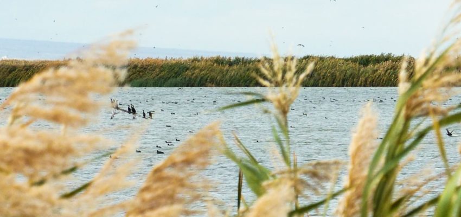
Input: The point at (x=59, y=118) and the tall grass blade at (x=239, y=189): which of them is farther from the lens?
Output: The tall grass blade at (x=239, y=189).
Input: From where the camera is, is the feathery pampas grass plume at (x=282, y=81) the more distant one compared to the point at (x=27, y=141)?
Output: Yes.
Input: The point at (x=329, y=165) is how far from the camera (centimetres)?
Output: About 355.9 centimetres.
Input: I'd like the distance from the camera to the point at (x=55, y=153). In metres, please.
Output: About 2.508 metres.
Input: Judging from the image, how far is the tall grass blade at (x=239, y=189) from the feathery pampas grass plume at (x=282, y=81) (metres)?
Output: About 0.665 metres.
